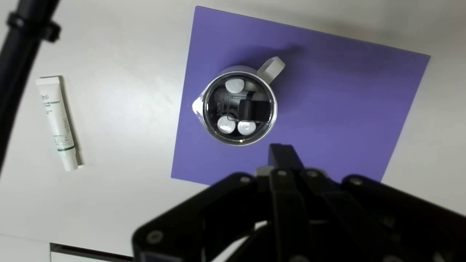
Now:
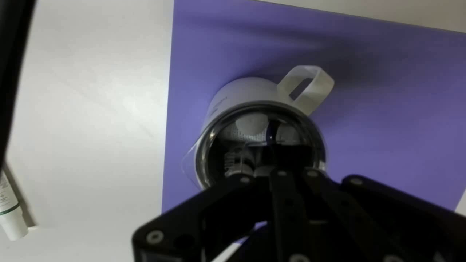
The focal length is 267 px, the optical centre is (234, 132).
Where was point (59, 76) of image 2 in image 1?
[113, 57]
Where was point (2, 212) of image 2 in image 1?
[64, 149]
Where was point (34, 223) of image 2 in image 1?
[82, 163]
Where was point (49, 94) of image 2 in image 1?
[105, 68]
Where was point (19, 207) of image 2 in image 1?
[74, 149]
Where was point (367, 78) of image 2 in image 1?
[319, 70]
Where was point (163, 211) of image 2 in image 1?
[174, 159]
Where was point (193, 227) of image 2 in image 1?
on the gripper
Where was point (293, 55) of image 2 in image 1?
[269, 51]
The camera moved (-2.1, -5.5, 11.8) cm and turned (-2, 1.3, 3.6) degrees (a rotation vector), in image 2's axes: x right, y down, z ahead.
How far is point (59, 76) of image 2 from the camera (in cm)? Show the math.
In image 1: (113, 57)
Lens distortion: small
With the camera's turn undone = (113, 57) rotated by (2, -1.3, -3.6) degrees = (99, 54)
Shift in x = 99 − 59 = 40 px
Pixels from centre = 99 − 234 = -135 px
Depth = (focal length × move right − pixels from centre × move ahead) / shift = (267 × (-2.1) − (-135) × 11.8) / 40 = (-560.7 − (-1593)) / 40 = 1032.3 / 40 = 25.8 cm
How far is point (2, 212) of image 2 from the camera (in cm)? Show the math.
In image 1: (64, 149)
Lens distortion: small
With the camera's turn undone = (64, 149) rotated by (2, -1.3, -3.6) degrees = (57, 151)
Shift in y = 151 − 212 = -61 px
Pixels from centre = 151 − 132 = 19 px
Depth = (focal length × move down − pixels from centre × move ahead) / shift = (267 × (-5.5) − 19 × 11.8) / (-61) = (-1468.5 − 224.2) / (-61) = -1692.7 / (-61) = 27.7 cm
